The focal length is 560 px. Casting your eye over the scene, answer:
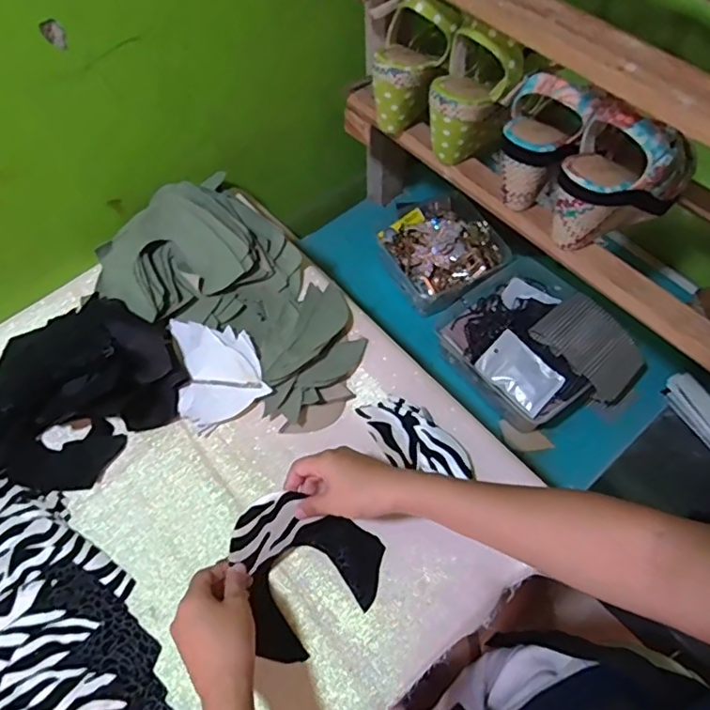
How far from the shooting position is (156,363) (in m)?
0.612

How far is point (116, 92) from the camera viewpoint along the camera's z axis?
0.596 m

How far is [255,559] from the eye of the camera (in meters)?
0.518

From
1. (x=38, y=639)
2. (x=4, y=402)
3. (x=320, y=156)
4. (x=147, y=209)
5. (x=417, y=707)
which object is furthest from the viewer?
(x=417, y=707)

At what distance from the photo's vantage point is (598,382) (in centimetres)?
70.0

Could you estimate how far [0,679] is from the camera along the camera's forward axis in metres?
0.498

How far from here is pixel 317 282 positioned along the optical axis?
69.2 centimetres

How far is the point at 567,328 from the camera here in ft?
2.328

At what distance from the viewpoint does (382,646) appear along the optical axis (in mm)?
521

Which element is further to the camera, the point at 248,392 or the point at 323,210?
the point at 323,210

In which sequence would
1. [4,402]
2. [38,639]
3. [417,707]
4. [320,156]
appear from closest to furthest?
[38,639] → [4,402] → [320,156] → [417,707]

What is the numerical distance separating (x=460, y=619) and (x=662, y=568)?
233mm

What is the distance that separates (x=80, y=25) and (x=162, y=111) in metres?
0.125

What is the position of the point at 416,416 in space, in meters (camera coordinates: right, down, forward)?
(0.066, 0.066, 0.598)

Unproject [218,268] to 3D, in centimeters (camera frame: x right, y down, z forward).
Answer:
(-16.2, -10.3, 66.3)

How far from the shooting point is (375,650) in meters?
0.519

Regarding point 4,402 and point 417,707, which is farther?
point 417,707

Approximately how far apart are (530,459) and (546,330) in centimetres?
16.8

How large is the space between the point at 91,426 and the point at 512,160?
1.727ft

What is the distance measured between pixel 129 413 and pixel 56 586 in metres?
0.179

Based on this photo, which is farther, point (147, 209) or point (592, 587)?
point (147, 209)

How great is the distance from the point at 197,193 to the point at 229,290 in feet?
0.394

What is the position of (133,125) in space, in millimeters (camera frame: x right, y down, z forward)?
(-251, -261, 636)
